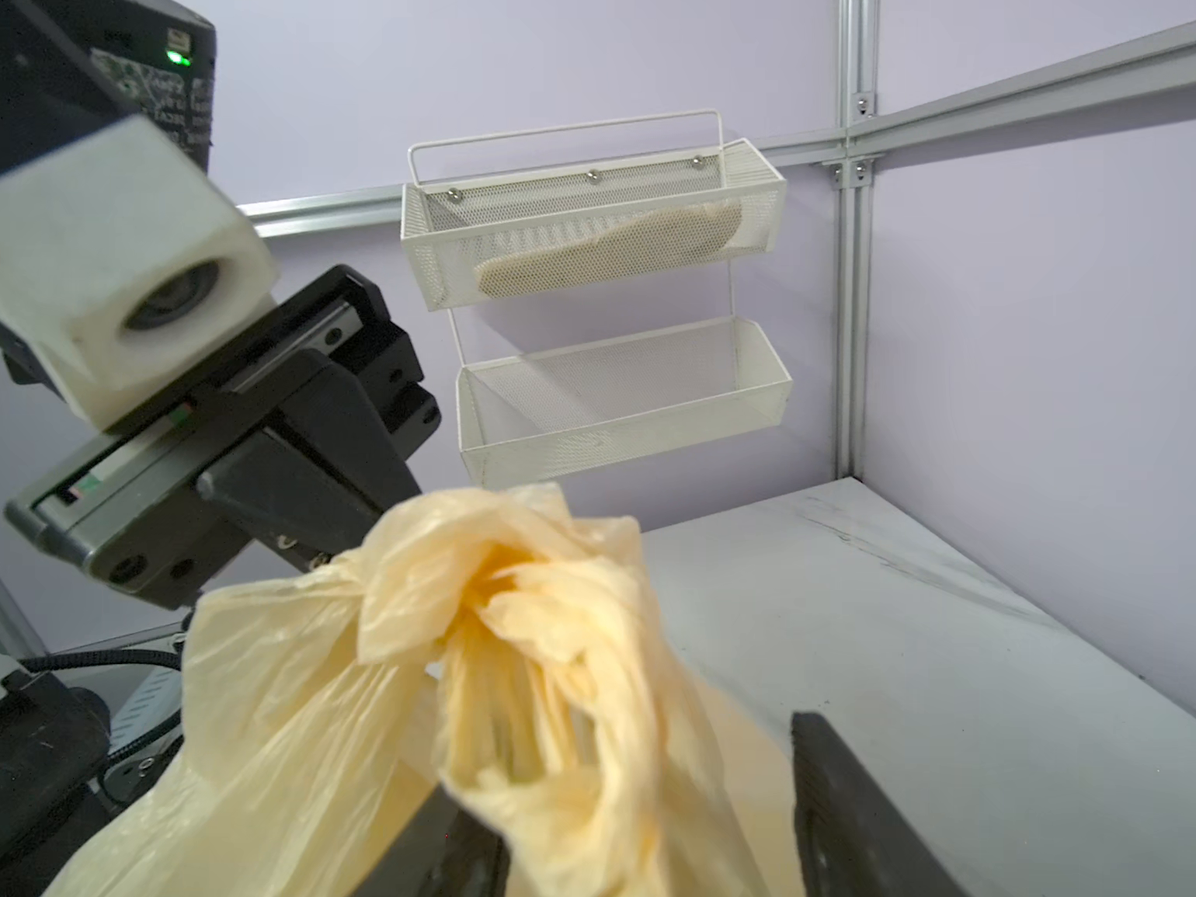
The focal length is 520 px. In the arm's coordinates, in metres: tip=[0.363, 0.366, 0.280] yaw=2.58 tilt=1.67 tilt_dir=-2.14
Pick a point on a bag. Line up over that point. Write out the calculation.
Bag: pixel (575, 748)
Going straight down, the gripper lands at: (641, 742)
Offset right in the picture ≈ -0.009 m
Offset up in the picture ≈ -0.010 m
Picture right, in the arm's axes = (cos(yaw), sin(yaw)) = (cos(2.58), sin(2.58)) = (-0.846, 0.533)
Picture up, in the arm's axes = (-sin(yaw), cos(yaw)) = (-0.533, -0.846)
Move = offset right × picture right + offset up × picture up = -0.009 × (-0.846, 0.533) + (-0.010) × (-0.533, -0.846) = (0.013, 0.004) m
New position = tip + move = (0.363, 0.366) + (0.013, 0.004) = (0.376, 0.370) m
Distance to move = √(0.013² + 0.004²) = 0.014 m
Lined up to begin with (within 0.02 m)? 0.014 < 0.02, so yes
